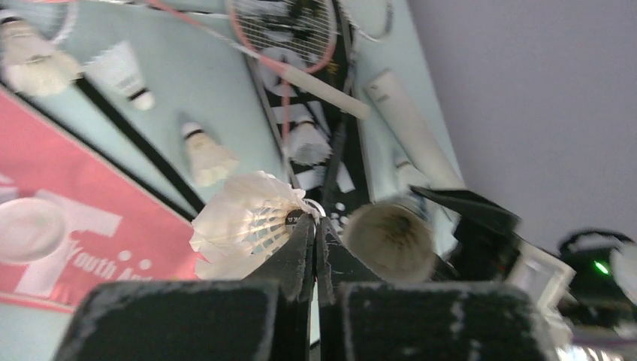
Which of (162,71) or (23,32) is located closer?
(23,32)

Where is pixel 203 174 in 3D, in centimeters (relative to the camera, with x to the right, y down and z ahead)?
(-15.5, -1.0, 42.6)

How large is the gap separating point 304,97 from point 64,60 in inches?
13.20

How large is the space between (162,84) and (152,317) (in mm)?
485

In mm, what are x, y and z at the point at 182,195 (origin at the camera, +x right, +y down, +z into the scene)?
(-188, 20, 435)

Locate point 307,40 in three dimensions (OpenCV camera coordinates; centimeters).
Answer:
(-2.5, -25.8, 59.1)

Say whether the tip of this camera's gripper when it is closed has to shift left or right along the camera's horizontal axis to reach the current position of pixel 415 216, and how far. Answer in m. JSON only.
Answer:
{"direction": "right", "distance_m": 0.068}

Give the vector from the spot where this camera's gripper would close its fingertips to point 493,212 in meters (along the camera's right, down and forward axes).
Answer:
(0.176, 0.013, 0.174)

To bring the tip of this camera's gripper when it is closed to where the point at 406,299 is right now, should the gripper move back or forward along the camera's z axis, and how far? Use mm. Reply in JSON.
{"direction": "back", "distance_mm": 117}

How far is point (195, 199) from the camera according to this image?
444mm

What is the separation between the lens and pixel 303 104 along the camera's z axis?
1.861ft

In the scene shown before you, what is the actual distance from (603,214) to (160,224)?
86.1 centimetres

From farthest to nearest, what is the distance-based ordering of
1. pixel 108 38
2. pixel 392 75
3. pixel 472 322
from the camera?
pixel 392 75 → pixel 108 38 → pixel 472 322

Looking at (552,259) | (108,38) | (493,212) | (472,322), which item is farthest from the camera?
(108,38)

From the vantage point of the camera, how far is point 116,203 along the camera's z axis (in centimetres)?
37.5

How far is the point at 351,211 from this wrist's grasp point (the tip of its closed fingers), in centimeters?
42.6

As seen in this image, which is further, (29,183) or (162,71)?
(162,71)

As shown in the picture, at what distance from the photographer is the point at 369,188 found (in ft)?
1.985

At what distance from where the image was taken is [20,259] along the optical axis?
12.37 inches

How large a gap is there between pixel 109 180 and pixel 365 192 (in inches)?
15.69

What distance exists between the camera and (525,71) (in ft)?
2.427

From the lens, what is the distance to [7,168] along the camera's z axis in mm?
326

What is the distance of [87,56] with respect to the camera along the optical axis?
0.399 m

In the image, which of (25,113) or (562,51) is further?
(562,51)

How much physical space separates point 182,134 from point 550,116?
767 mm

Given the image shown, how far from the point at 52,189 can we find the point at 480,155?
0.889m

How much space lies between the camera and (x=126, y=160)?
0.404m
